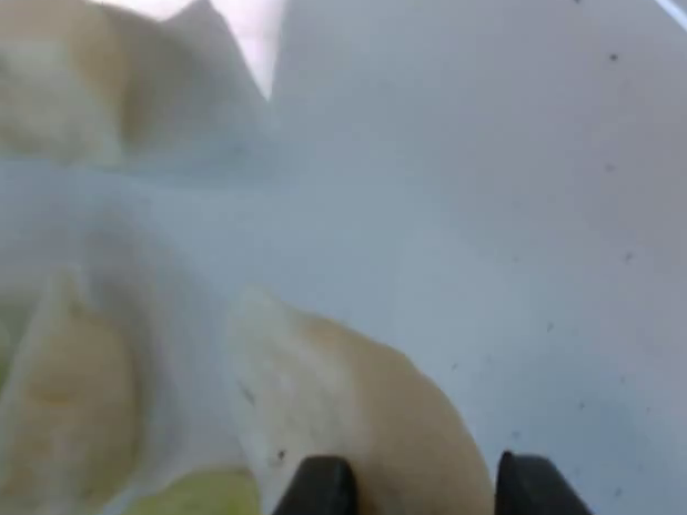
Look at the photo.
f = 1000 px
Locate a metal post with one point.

I can't spot any metal post.

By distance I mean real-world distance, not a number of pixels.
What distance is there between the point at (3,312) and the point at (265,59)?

A string stretched from the point at (3,312) to the point at (265,59) would measure 7.5 cm.

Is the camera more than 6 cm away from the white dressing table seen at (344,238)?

There isn't a white dressing table in this view.

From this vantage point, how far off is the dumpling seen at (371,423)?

The depth of the dumpling seen at (371,423) is 11.4 cm.

